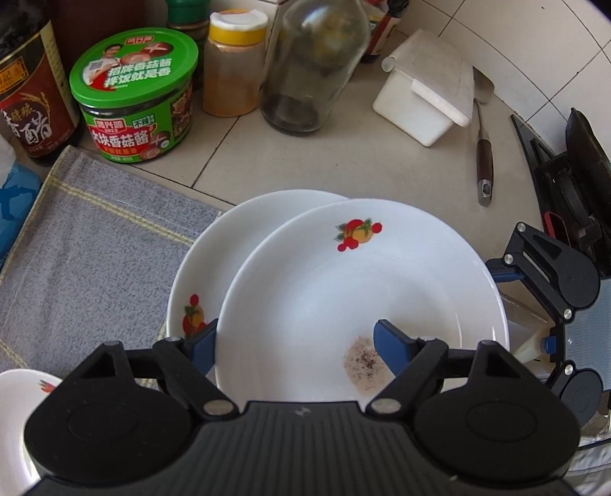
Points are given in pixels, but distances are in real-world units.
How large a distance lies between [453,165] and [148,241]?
13.53 inches

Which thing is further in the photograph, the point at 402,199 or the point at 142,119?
the point at 402,199

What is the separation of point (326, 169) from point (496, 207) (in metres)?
0.25

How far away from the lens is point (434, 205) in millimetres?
273

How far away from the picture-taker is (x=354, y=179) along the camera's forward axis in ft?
0.83

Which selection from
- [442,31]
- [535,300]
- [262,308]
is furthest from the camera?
[442,31]

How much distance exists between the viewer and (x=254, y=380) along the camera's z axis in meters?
0.13

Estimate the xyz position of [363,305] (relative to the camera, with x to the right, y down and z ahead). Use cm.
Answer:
(3.7, 3.0, 16.5)

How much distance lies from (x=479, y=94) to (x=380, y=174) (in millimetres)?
402

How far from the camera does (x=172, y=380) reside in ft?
0.22

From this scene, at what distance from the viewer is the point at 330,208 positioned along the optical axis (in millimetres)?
155

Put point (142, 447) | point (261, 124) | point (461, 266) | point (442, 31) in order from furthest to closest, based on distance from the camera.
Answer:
point (442, 31) → point (261, 124) → point (461, 266) → point (142, 447)

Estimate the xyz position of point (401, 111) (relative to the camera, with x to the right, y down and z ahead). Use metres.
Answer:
(0.112, -0.163, 0.277)

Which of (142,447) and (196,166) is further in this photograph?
(196,166)

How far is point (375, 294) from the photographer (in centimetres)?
16.9

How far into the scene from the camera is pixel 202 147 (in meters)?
0.22

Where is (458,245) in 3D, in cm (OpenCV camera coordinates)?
(9.9, -0.6, 16.2)

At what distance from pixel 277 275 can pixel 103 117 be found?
164 millimetres

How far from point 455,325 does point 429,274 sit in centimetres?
4.0

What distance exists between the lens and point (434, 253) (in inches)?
6.68

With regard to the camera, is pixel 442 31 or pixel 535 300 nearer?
pixel 535 300

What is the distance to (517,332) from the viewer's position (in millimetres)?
257

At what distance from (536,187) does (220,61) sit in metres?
0.54
